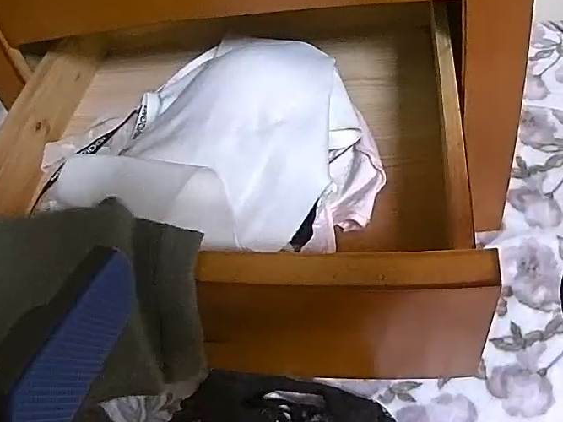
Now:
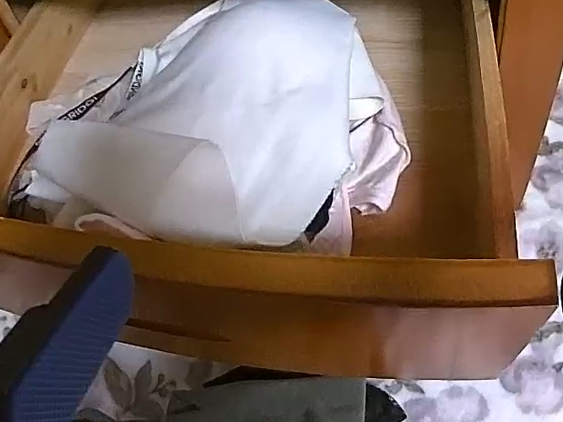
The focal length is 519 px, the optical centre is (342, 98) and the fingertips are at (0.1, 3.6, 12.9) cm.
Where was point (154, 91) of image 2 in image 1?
[158, 129]
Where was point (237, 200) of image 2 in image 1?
[233, 215]
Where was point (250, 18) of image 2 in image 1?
[241, 63]
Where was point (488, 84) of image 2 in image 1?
[448, 110]
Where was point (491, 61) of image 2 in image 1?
[452, 90]
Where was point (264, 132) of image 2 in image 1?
[255, 159]
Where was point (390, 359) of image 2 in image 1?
[368, 345]
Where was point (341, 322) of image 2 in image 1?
[322, 311]
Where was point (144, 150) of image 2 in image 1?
[151, 178]
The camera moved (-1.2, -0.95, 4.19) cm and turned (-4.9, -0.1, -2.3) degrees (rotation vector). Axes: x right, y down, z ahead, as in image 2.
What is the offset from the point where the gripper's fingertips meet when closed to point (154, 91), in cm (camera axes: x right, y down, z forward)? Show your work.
In image 1: (158, 129)
Lens distortion: too large to triangulate
Estimated depth ≈ 29.9 cm
Right of the camera ≈ -11.3 cm
Down from the camera ≈ -0.4 cm
Offset = (right, down, depth) - fingertips = (-11.3, -0.4, 29.9) - (0.1, 3.6, 12.9) = (-11.4, -4.0, 17.0) cm
Would the fingertips close on that exact spot? no
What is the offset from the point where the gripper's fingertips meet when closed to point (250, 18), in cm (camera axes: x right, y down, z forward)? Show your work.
In image 1: (241, 63)
Lens distortion: small
Corrected for the turn = (241, 63) rotated by (4.9, 0.1, 2.3) degrees = (243, 14)
Shift in x = 243 - 250 = -7 px, too small to triangulate
Estimated depth ≈ 31.3 cm
Right of the camera ≈ -5.7 cm
Down from the camera ≈ -4.9 cm
Offset = (right, down, depth) - fingertips = (-5.7, -4.9, 31.3) - (0.1, 3.6, 12.9) = (-5.8, -8.5, 18.4) cm
Would the fingertips close on that exact spot? no
